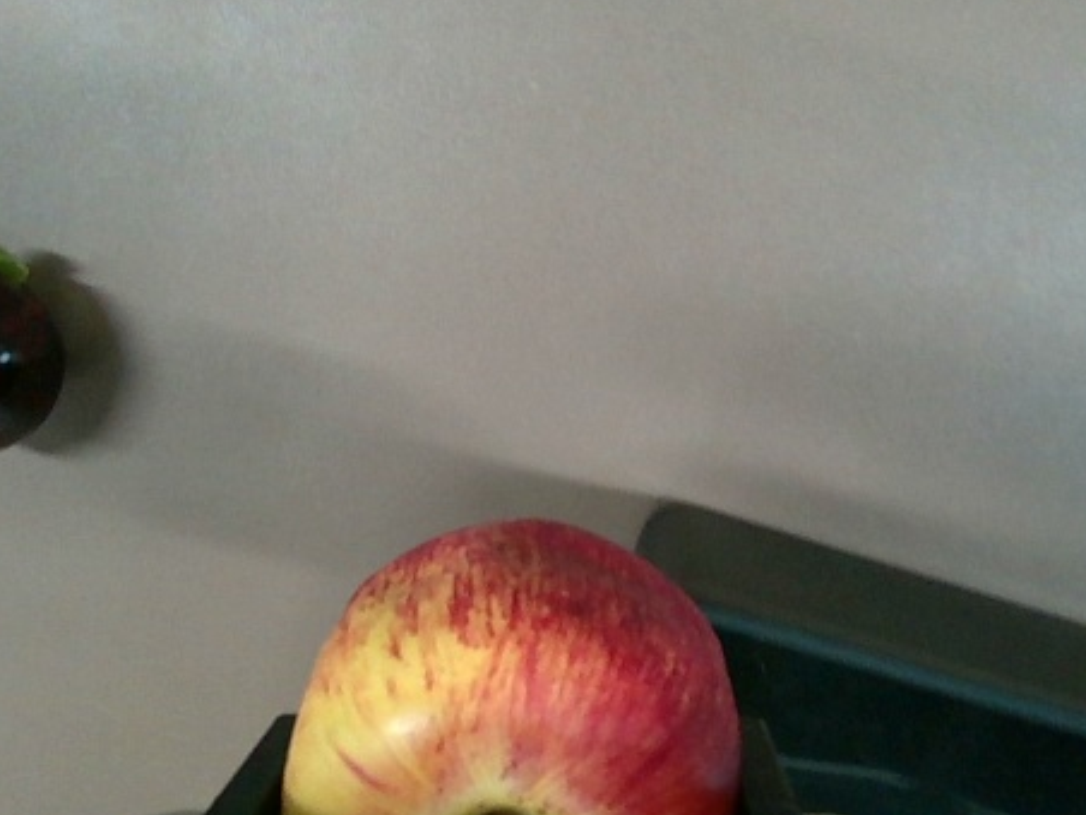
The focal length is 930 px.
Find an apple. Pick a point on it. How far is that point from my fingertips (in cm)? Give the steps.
Where the fingertips would meet: pixel (518, 790), depth ~ 16.4 cm
Apple: pixel (512, 777), depth ~ 12.1 cm
Forward = object depth - fingertip depth = 12.1 - 16.4 = -4.3 cm
Right of the fingertips ~ 0.2 cm
Down from the fingertips ~ -1.8 cm
Total distance = sqrt(forward**2 + right**2 + down**2) = sqrt((-4.3)**2 + 0.2**2 + (-1.8)**2) = 4.7 cm
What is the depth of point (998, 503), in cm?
30.3
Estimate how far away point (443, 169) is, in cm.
28.4
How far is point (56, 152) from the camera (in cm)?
28.8
